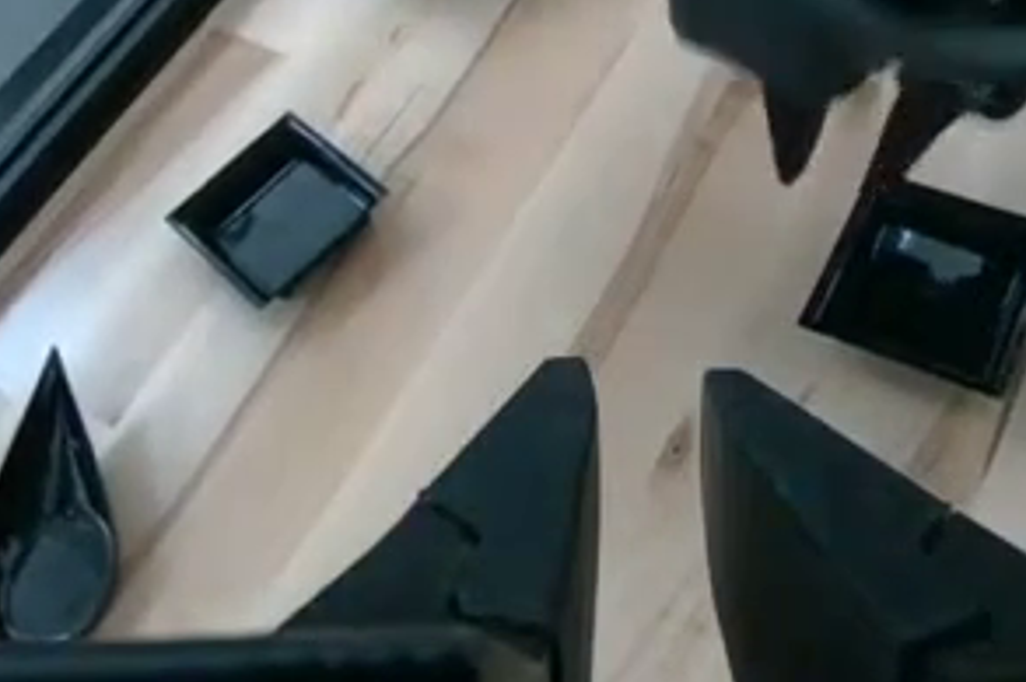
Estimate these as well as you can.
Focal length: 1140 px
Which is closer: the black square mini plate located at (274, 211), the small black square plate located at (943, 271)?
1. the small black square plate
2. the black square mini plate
1
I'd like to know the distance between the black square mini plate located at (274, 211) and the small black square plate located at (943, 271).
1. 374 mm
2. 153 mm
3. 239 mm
3
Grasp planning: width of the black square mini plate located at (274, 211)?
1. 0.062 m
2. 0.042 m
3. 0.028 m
1
